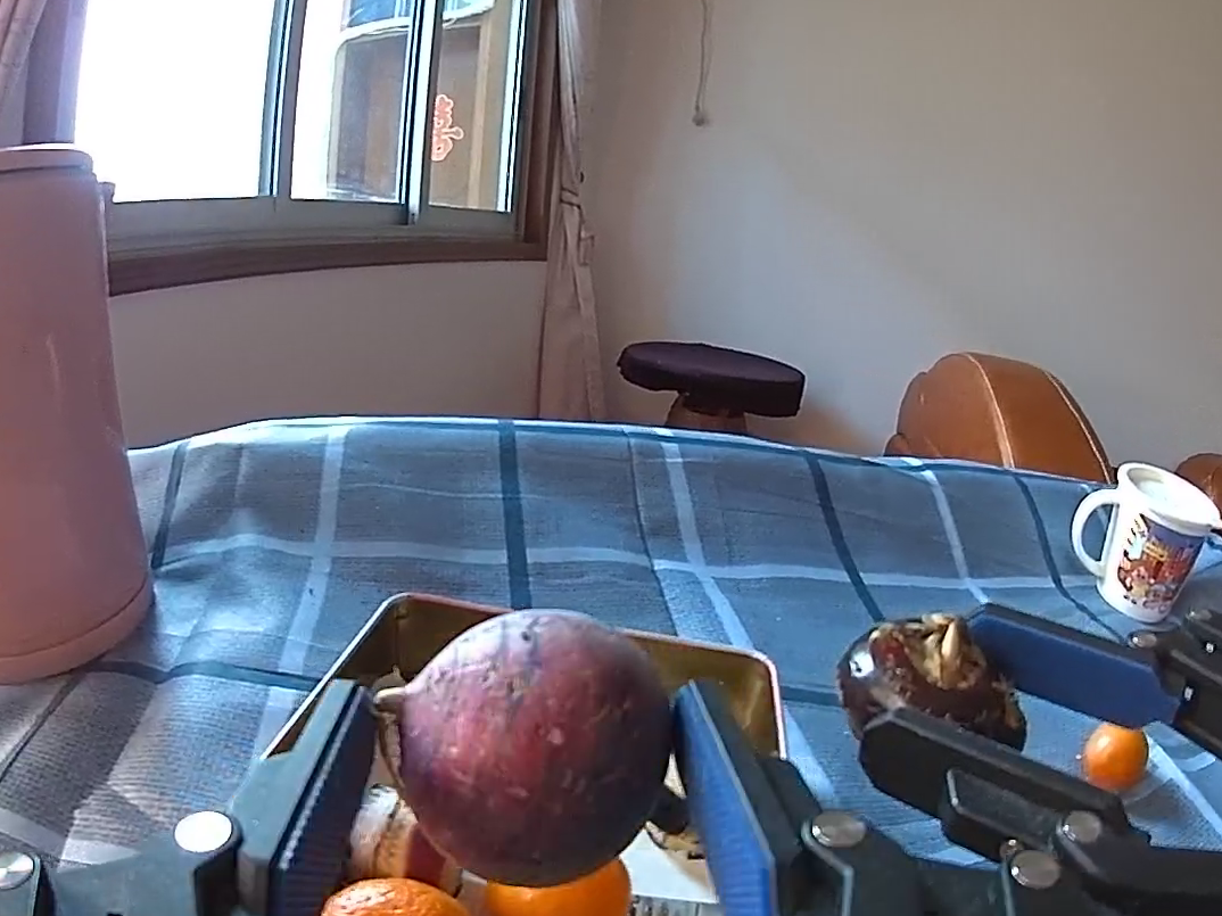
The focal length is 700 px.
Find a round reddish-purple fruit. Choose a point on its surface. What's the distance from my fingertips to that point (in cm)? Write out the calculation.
Where the fingertips would meet: at (520, 699), depth ≈ 13.1 cm
Round reddish-purple fruit: at (526, 748), depth ≈ 10.1 cm
Forward = object depth - fingertip depth = 10.1 - 13.1 = -3.0 cm
Right of the fingertips ≈ 0.1 cm
Down from the fingertips ≈ 0.0 cm
Total distance = √(forward² + right² + down²) = √((-3.0)² + 0.1² + 0.0²) = 3.0 cm
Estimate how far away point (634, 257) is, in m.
2.486
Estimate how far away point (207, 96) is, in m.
1.071
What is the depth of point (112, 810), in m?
0.197
